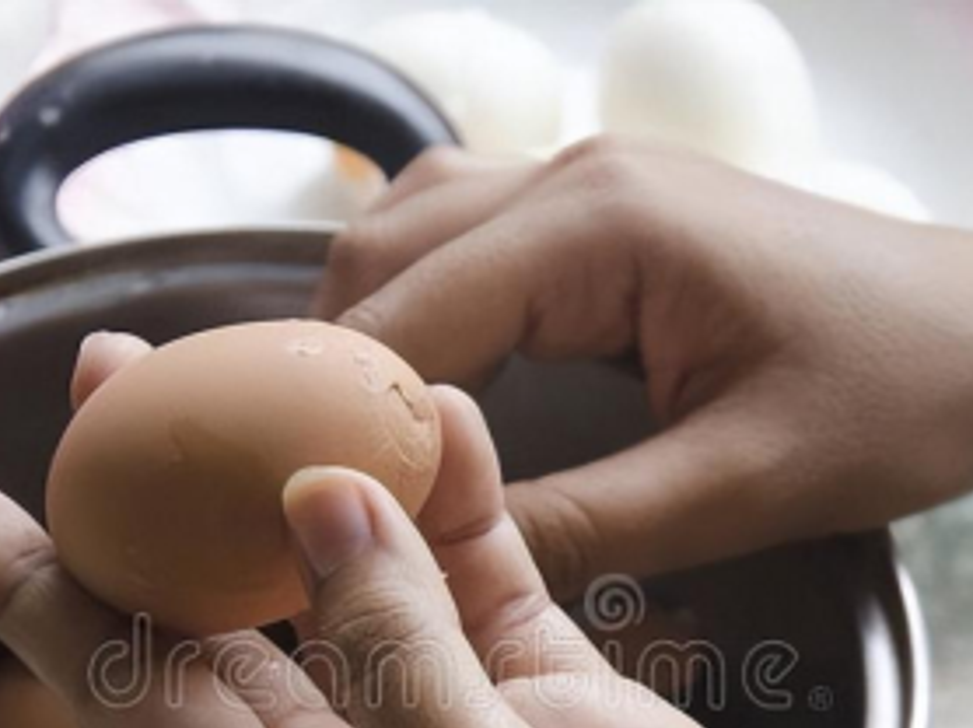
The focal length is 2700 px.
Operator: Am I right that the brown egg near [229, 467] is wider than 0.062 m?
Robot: no
